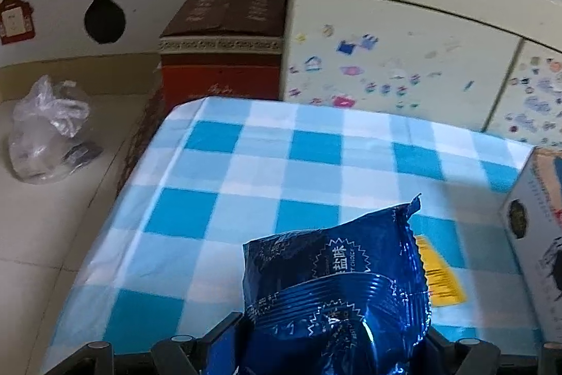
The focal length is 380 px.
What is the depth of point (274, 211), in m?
0.33
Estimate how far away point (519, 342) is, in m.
0.27
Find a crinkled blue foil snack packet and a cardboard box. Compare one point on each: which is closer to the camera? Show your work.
Crinkled blue foil snack packet: at (336, 301), depth ~ 11.4 cm
Cardboard box: at (222, 44), depth ~ 54.8 cm
Depths: 11.4 < 54.8
Closer to the camera: crinkled blue foil snack packet
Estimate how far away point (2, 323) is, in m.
0.47
